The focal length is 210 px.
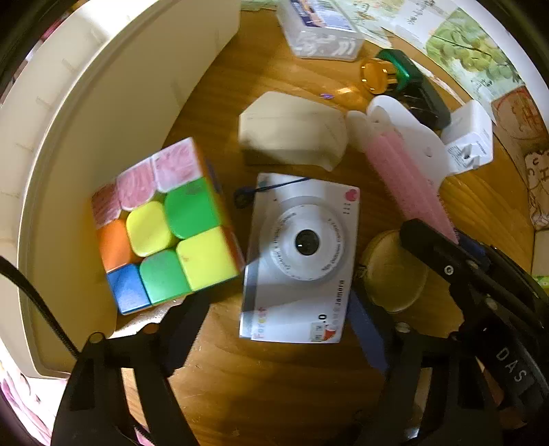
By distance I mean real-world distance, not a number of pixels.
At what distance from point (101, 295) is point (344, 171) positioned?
170 mm

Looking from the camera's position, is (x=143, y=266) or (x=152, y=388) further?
(x=143, y=266)

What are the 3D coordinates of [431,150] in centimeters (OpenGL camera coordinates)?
(11.3, 5.7, -11.5)

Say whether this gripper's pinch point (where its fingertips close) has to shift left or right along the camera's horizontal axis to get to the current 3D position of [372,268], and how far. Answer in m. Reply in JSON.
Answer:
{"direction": "right", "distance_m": 0.056}

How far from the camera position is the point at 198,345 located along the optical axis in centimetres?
11.7

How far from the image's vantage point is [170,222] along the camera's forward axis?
66mm

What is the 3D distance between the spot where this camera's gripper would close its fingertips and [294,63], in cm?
17.0

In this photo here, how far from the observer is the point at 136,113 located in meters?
0.079

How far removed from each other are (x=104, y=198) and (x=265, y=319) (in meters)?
0.094

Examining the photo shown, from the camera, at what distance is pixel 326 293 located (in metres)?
0.103

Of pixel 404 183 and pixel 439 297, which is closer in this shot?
pixel 404 183

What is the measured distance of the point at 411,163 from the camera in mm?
104

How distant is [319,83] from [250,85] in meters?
0.053

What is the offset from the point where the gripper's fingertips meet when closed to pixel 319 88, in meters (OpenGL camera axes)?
(0.034, 0.142, -0.001)

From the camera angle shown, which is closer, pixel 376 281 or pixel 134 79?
pixel 134 79

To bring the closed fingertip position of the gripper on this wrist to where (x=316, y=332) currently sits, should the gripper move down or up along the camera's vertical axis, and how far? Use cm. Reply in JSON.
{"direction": "down", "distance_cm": 2.0}

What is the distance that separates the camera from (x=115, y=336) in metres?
0.111

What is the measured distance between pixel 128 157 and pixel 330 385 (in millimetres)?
198

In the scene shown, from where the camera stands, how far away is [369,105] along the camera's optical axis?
12.6 cm

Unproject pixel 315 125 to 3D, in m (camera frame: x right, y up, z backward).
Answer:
(0.022, 0.057, -0.103)

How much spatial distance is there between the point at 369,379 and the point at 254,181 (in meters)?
0.171

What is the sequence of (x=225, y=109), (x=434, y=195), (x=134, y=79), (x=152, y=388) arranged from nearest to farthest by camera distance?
(x=152, y=388), (x=134, y=79), (x=434, y=195), (x=225, y=109)

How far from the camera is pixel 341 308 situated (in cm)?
10.3

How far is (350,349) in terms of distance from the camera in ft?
0.406

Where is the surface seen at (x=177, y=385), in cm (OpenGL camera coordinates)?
(-7.3, -11.6, -11.3)

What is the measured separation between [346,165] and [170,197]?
10.9cm

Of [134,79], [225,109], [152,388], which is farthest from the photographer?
[225,109]
